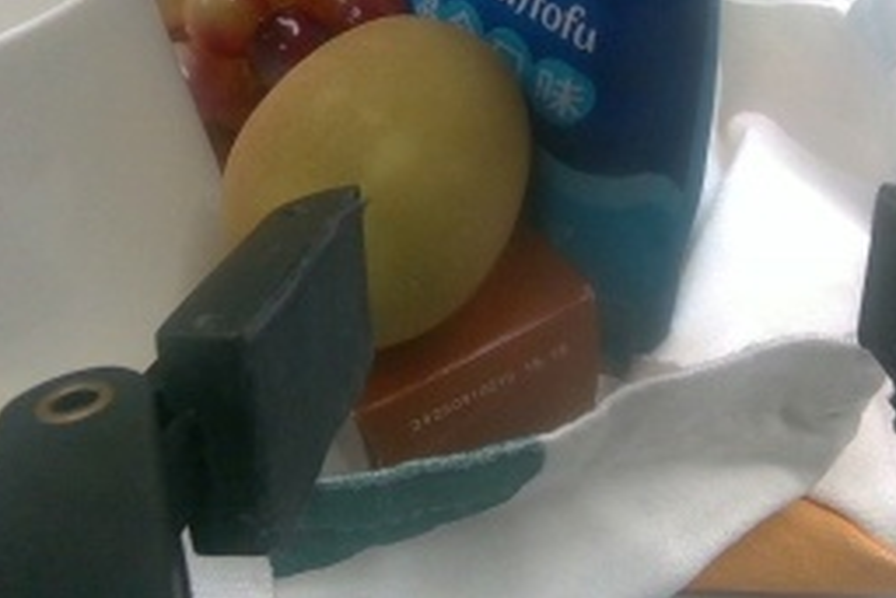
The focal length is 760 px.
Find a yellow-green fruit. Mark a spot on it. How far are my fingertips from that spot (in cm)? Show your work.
Where the fingertips would meet: pixel (607, 249), depth ≈ 11.2 cm
Yellow-green fruit: pixel (393, 117), depth ≈ 12.1 cm
Ahead = object depth − fingertip depth = 12.1 − 11.2 = 0.9 cm
Right of the fingertips ≈ -3.3 cm
Down from the fingertips ≈ -2.0 cm
Distance = √(ahead² + right² + down²) = √(0.9² + (-3.3)² + (-2.0)²) = 4.0 cm
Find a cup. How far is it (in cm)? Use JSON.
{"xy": [15, 173], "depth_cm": 11.8}
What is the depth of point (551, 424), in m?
0.166
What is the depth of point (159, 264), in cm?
14.5
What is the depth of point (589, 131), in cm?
15.8
